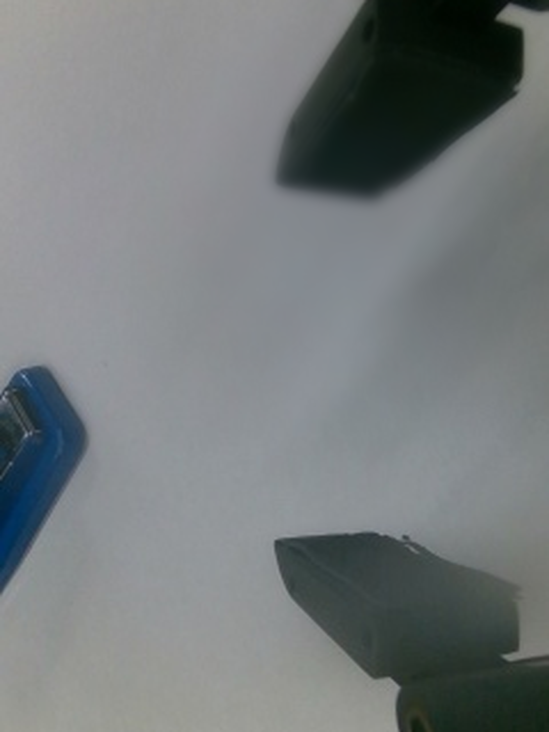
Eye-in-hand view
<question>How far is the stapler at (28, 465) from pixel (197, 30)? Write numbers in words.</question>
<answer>seventeen centimetres</answer>
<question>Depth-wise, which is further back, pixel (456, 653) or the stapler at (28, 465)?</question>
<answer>the stapler at (28, 465)</answer>
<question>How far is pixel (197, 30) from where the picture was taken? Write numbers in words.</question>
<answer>eighteen centimetres</answer>
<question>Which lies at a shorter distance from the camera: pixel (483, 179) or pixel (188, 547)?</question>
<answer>pixel (483, 179)</answer>
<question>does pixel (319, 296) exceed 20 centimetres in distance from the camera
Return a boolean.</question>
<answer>false</answer>
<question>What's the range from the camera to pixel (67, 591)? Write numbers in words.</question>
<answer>twenty-one centimetres</answer>
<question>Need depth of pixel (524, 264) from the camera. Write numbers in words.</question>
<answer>twelve centimetres</answer>
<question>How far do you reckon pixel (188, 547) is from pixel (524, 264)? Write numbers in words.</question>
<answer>fourteen centimetres</answer>
